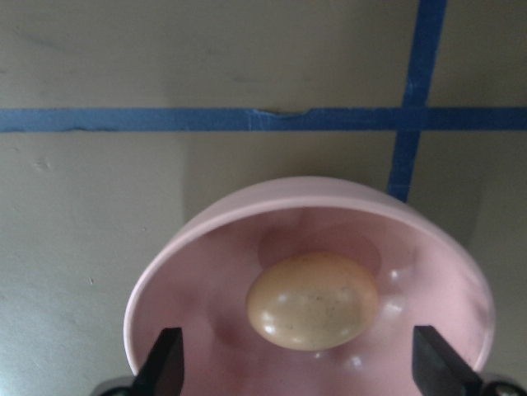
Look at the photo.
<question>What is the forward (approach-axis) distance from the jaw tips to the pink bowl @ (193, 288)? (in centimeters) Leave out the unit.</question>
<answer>1.3</answer>
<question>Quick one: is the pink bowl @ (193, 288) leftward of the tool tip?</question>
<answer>Yes.</answer>
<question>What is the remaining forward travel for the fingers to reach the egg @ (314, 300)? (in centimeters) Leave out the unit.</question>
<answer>0.6</answer>
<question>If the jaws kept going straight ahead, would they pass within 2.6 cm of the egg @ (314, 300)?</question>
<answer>Yes.</answer>
